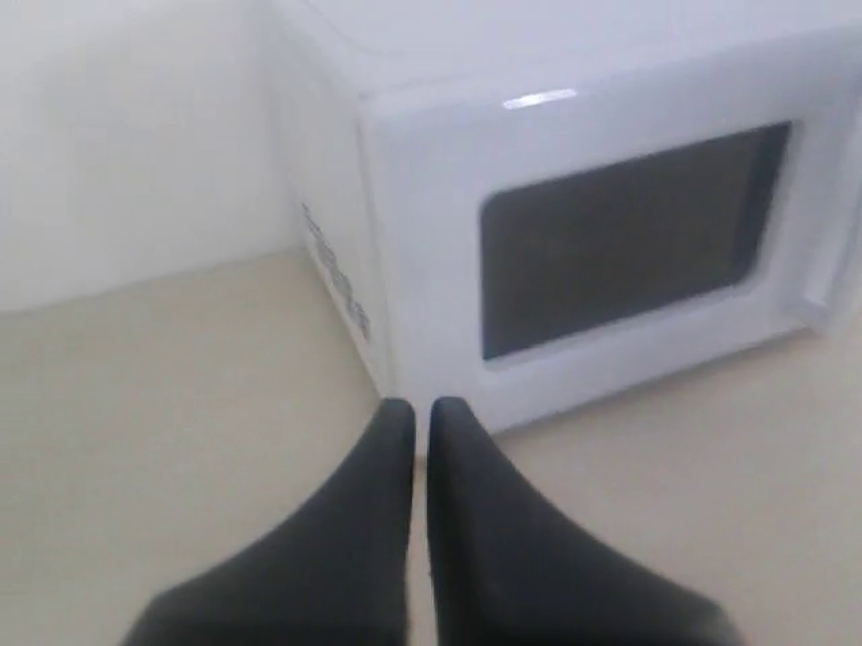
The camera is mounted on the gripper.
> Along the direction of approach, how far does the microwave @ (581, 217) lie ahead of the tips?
The microwave @ (581, 217) is 0.269 metres ahead.
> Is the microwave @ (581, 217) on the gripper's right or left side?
Right, as far as I can tell.
